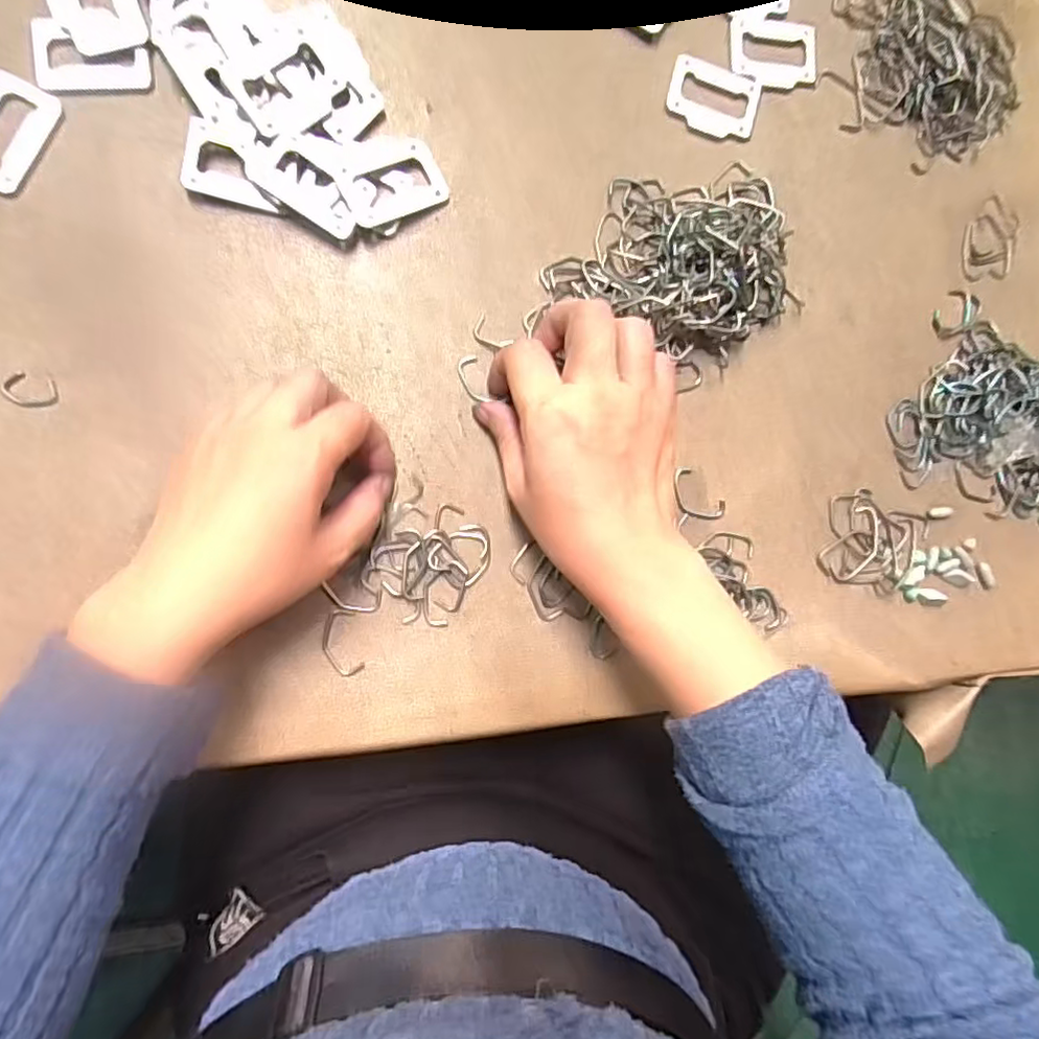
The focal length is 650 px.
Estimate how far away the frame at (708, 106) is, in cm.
35.6
